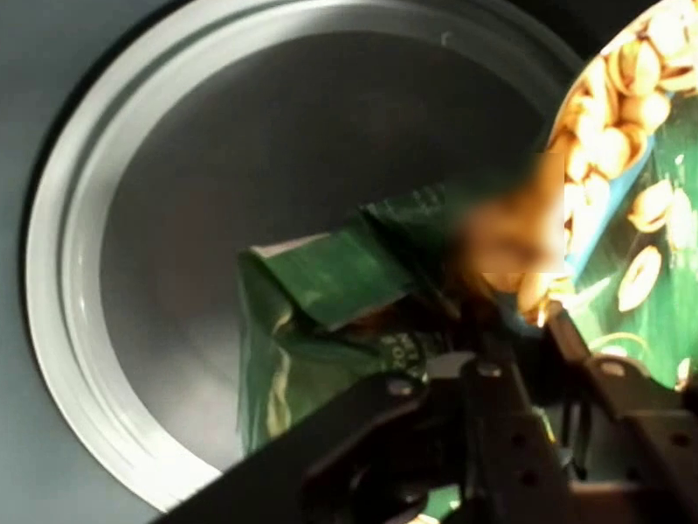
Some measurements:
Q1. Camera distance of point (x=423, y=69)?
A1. 0.209 m

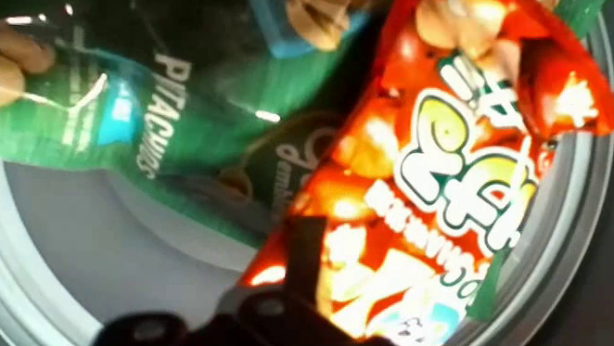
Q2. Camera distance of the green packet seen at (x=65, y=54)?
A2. 0.187 m

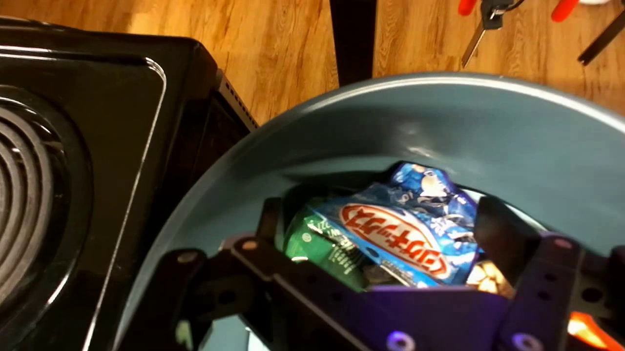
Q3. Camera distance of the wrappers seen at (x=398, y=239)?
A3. 0.203 m

